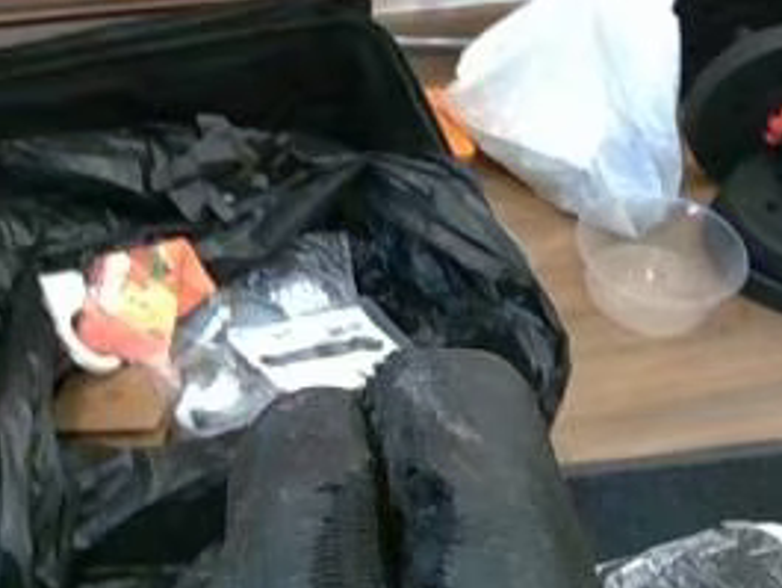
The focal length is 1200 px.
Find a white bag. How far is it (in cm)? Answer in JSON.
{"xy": [562, 90], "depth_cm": 125.5}
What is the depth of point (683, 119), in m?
1.27
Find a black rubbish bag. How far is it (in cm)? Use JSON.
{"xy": [63, 548], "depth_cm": 76.7}
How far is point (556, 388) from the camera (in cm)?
87.7
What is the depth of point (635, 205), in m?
1.24
